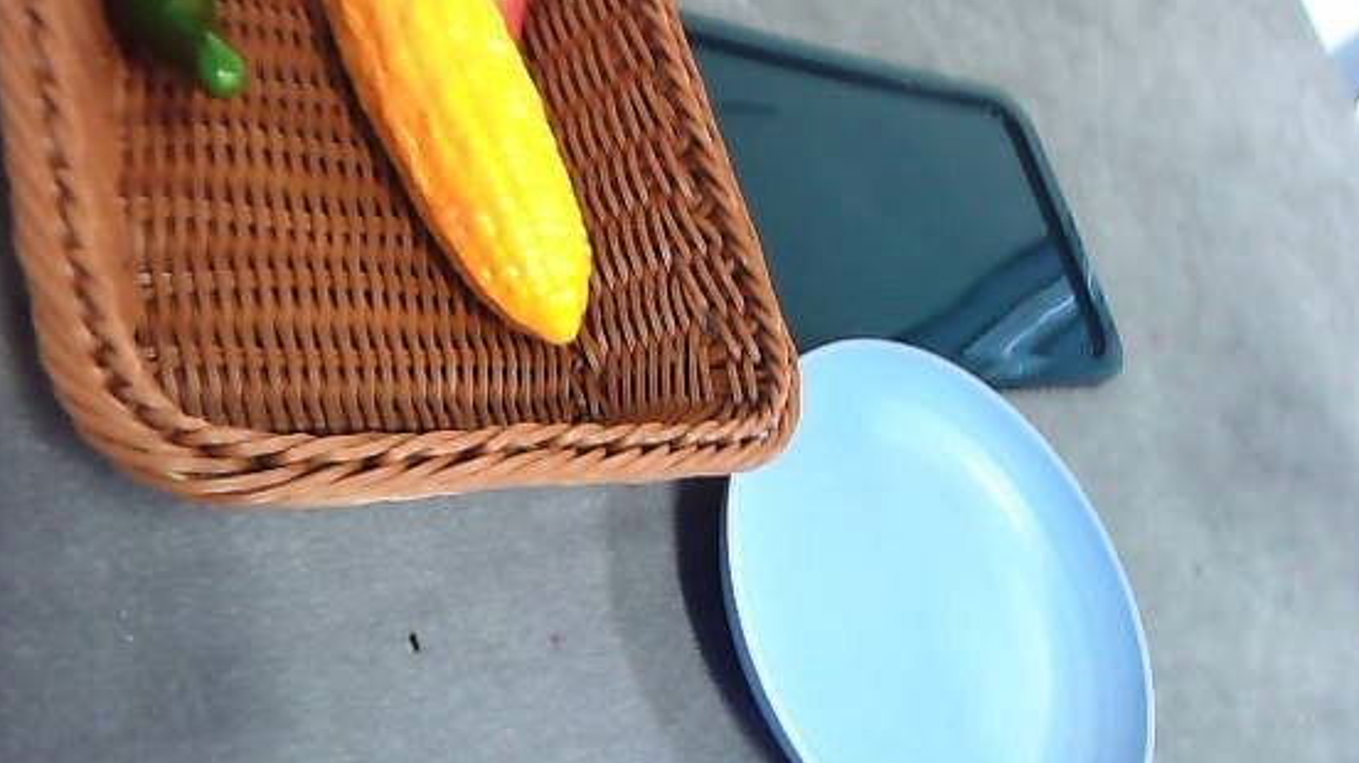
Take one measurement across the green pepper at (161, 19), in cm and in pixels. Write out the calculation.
Physical size ~ 2.4 cm
Endpoints: (126, 31), (215, 2)
Apparent size = sqrt((215 - 126)**2 + (31 - 2)**2) = 94 px
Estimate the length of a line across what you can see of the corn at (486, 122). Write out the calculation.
Physical size ~ 4.6 cm
Endpoints: (392, 163), (542, 99)
Apparent size = sqrt((542 - 392)**2 + (163 - 99)**2) = 163 px
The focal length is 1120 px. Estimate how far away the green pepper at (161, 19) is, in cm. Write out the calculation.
Distance from the camera = focal length * physical size / apparent size = 1120 * 2.4 / 94 = 28.6 cm
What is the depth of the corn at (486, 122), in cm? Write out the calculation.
Distance from the camera = focal length * physical size / apparent size = 1120 * 4.6 / 163 = 31.6 cm
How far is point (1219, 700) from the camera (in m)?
0.499
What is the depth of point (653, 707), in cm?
33.5
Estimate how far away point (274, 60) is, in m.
0.330
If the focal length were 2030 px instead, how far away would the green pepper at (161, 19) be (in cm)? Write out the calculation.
Distance from the camera = focal length * physical size / apparent size = 2030 * 2.4 / 94 = 51.8 cm
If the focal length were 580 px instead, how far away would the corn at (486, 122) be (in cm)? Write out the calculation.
Distance from the camera = focal length * physical size / apparent size = 580 * 4.6 / 163 = 16.4 cm
